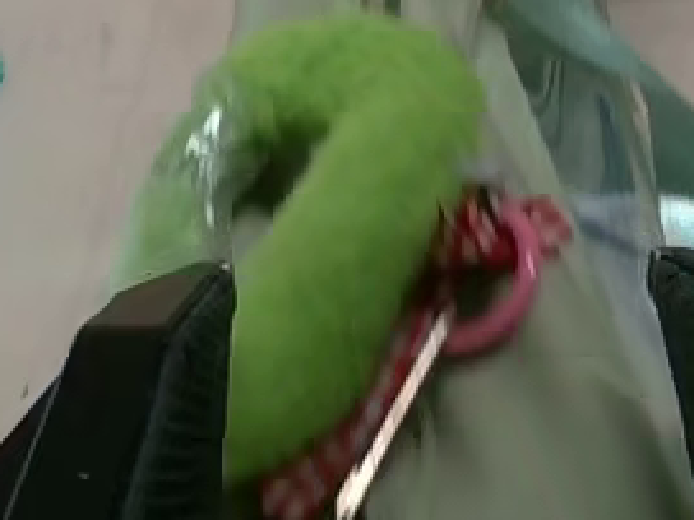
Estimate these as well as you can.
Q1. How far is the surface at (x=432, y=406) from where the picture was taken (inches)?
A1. 5.0

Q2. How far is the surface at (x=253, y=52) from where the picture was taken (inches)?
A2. 6.0

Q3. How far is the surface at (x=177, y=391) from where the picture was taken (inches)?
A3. 3.0

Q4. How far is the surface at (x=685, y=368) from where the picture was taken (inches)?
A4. 3.7

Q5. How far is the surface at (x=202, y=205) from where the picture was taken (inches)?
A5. 5.6

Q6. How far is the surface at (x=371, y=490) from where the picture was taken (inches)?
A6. 4.3

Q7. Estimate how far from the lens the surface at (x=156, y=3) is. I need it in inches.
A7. 20.7

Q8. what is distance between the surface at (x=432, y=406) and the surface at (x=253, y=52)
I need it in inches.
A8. 2.4

